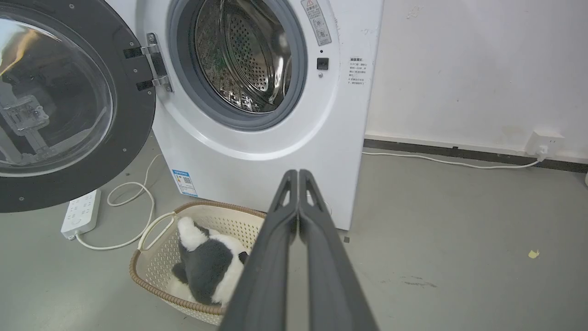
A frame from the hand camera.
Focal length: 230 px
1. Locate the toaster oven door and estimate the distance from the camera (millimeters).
I can't spot any toaster oven door.
2. Is a door in the frame?
Yes
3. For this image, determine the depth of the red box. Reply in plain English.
There isn't a red box in this view.
